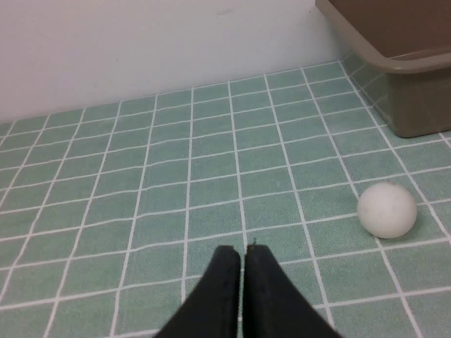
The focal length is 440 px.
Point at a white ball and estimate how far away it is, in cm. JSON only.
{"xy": [387, 204], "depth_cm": 30.6}
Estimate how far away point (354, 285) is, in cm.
29.1
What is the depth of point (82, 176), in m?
0.442
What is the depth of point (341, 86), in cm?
50.4
